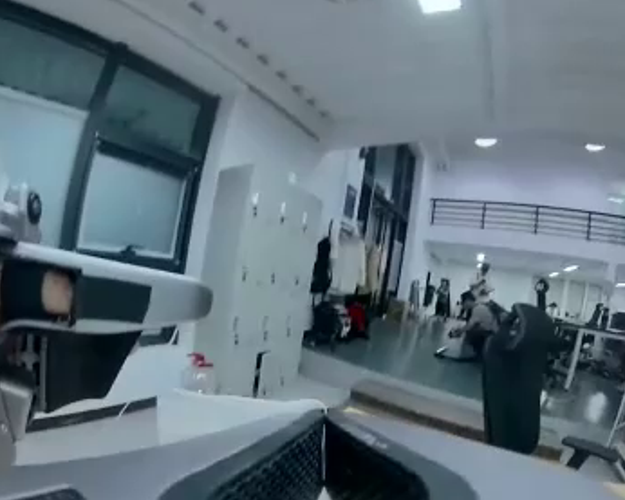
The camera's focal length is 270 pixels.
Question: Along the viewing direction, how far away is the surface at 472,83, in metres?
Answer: 1.82 m

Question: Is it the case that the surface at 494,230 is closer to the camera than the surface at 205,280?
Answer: no

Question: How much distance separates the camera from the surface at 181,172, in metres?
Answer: 2.13 m

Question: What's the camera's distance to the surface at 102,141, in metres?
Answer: 1.57 m

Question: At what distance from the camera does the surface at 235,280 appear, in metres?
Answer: 1.75 m

